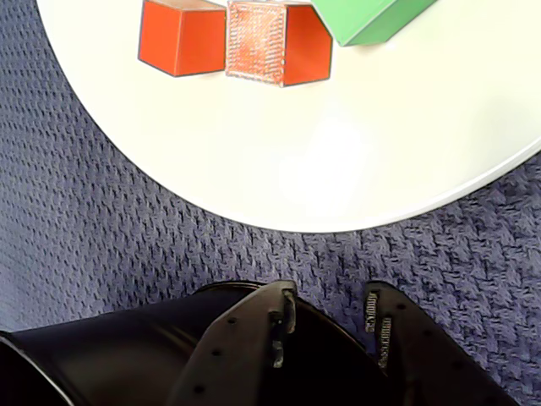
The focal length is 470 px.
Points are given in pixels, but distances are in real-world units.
**Question:** how far pixel (133, 67) from pixel (147, 147)
**Answer:** about 3.8 centimeters

**Question:** How far back from the lens is pixel (445, 179)?
**Answer:** about 11.8 centimeters

**Question:** Estimate depth: pixel (133, 67).
**Answer:** about 17.4 centimeters

**Question:** does pixel (439, 108) exceed 20 centimeters in distance from the camera
Yes or no?
**Answer:** no

**Question:** How far is pixel (147, 147) from where the picture was taken?
**Answer:** about 16.7 centimeters

**Question:** What's the depth to pixel (273, 135)?
**Answer:** about 14.9 centimeters

**Question:** So how far away from us is pixel (149, 137) in this picture?
**Answer:** about 16.7 centimeters

